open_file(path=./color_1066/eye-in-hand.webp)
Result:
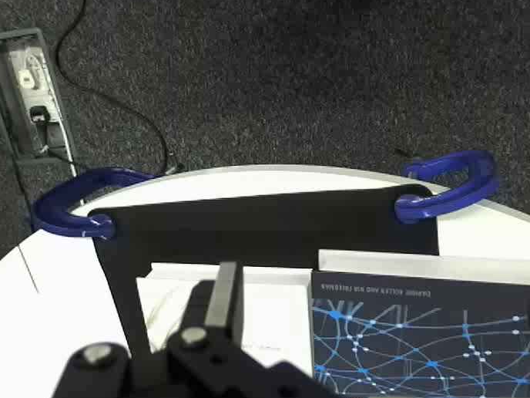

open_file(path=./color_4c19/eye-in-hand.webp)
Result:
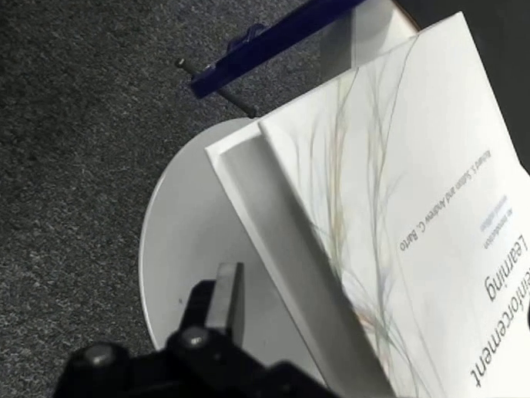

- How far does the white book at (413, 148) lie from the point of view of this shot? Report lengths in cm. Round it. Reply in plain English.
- I'd say 24 centimetres.
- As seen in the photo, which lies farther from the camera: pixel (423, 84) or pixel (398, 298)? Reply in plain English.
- I think pixel (423, 84).
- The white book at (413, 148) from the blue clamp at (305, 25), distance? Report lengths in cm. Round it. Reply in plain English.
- About 9 centimetres, straight-line.
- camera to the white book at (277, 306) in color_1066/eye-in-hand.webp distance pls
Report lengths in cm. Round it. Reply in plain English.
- I'd estimate 52 centimetres.
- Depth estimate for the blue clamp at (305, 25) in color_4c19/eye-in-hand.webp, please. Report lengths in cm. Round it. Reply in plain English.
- 28 centimetres.
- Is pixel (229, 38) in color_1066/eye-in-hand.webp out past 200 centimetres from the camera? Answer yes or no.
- No.
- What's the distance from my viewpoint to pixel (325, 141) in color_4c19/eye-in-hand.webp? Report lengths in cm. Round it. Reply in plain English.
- Looks like 20 centimetres.
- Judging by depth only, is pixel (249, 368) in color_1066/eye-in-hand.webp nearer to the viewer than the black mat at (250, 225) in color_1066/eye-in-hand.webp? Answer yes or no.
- Yes.
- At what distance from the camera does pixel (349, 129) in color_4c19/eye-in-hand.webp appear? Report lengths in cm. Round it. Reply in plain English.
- Roughly 21 centimetres from the viewpoint.
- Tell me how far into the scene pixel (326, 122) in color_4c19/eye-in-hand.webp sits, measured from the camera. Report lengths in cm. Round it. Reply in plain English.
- The depth is 20 centimetres.
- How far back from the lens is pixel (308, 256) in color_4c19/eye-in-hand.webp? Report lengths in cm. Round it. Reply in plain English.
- Looks like 20 centimetres.
